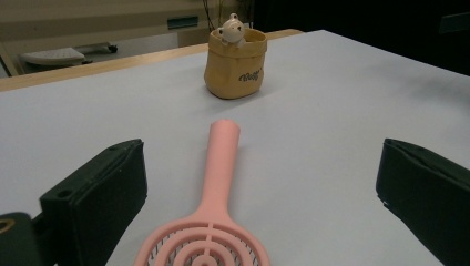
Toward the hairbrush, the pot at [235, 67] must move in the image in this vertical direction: down.
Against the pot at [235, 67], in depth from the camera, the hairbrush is closer.
